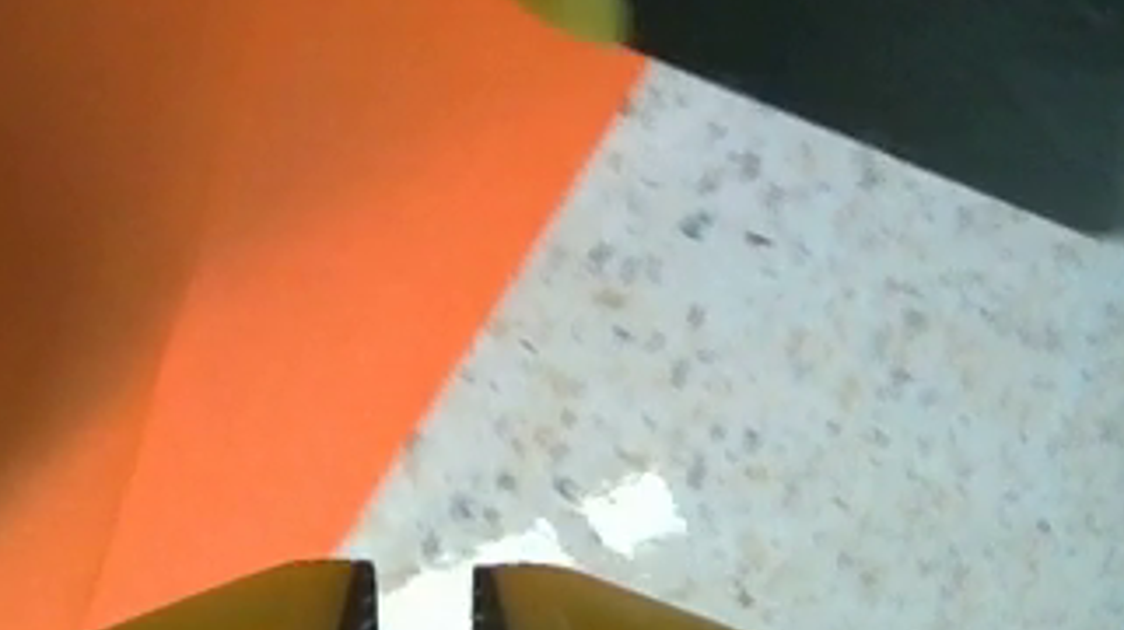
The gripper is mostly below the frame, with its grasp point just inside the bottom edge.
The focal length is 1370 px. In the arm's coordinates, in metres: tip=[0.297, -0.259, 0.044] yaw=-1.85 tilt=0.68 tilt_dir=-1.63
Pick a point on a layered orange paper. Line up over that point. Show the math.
Layered orange paper: at (113, 176)
Going straight down, the gripper lands at: (184, 417)
Offset right in the image: about -0.005 m
Offset up in the image: about 0.024 m
Image right, in the arm's axes = (cos(yaw), sin(yaw)) = (cos(-1.85), sin(-1.85)) = (-0.276, -0.961)
Image up, in the arm's axes = (-sin(yaw), cos(yaw)) = (0.961, -0.276)
Move = offset right * image right + offset up * image up = -0.005 * (-0.276, -0.961) + 0.024 * (0.961, -0.276) = (0.024, -0.002) m
Target = tip + move = (0.297, -0.259) + (0.024, -0.002) = (0.321, -0.261) m
Distance to move = sqrt(0.024^2 + (-0.002)^2) = 0.024 m
Lined up to begin with (within 0.02 m)? 0.024 >= 0.02, so no
